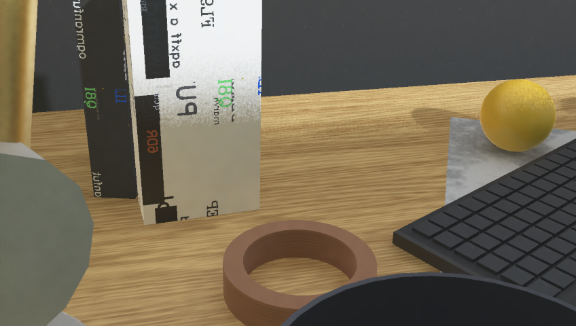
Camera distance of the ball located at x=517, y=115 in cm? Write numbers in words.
sixty-three centimetres

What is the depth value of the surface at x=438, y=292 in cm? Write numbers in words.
thirty-two centimetres

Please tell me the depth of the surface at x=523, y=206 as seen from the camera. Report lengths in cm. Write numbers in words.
fifty-four centimetres

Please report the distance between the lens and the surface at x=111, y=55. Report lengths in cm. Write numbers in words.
fifty-one centimetres

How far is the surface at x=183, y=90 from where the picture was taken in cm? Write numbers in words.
forty-nine centimetres

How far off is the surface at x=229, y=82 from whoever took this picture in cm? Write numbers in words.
fifty centimetres

